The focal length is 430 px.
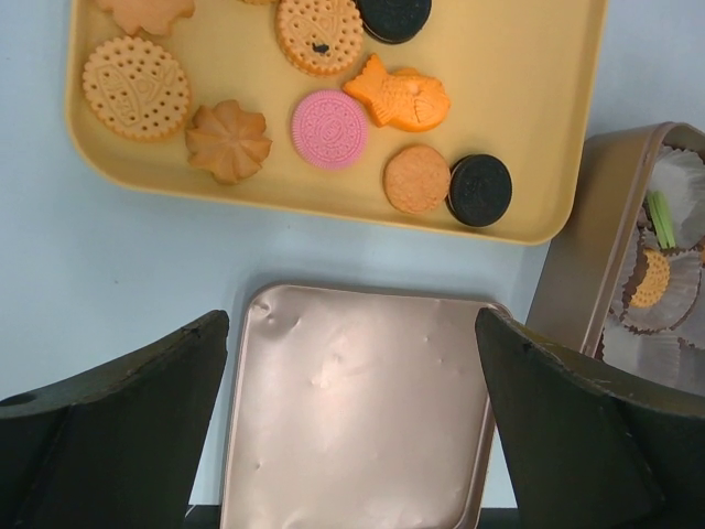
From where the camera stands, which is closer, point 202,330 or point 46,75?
point 202,330

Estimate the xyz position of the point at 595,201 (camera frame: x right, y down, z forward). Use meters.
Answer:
(0.163, -0.045, 0.291)

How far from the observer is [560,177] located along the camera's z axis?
0.304 metres

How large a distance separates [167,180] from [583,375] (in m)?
0.210

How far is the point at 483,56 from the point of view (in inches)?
10.79

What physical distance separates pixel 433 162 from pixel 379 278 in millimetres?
79

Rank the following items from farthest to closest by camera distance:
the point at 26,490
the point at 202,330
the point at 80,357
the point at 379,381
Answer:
the point at 379,381
the point at 80,357
the point at 202,330
the point at 26,490

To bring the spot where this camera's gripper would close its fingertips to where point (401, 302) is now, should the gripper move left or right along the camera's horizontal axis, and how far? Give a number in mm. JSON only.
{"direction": "right", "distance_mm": 31}

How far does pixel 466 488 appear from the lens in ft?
1.051

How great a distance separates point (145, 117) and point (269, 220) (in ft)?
0.264

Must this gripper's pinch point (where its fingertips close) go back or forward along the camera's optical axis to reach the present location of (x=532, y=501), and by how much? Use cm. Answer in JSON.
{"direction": "back", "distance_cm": 4.6}

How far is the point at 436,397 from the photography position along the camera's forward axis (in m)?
0.299

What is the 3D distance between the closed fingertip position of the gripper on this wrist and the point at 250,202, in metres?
0.111

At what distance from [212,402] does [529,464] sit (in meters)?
0.092

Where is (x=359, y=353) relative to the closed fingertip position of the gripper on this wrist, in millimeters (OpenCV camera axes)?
(4, 37, 125)

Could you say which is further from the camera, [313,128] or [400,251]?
[400,251]

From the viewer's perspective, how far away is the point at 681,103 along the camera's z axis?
33.9 centimetres

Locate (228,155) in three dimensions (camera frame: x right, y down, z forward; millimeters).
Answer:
(-66, -58, 223)

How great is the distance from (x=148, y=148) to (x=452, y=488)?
30.2 cm

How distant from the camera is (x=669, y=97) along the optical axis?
13.16 inches

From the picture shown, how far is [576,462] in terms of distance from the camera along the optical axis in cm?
8.2

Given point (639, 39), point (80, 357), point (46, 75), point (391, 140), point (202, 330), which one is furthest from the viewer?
point (639, 39)

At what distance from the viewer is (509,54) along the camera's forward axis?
0.280 meters

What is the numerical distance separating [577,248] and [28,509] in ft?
1.015

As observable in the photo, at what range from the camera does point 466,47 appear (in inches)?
10.60

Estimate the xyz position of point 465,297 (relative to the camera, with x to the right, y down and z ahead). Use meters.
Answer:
(0.075, 0.020, 0.298)

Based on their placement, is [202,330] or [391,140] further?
[391,140]
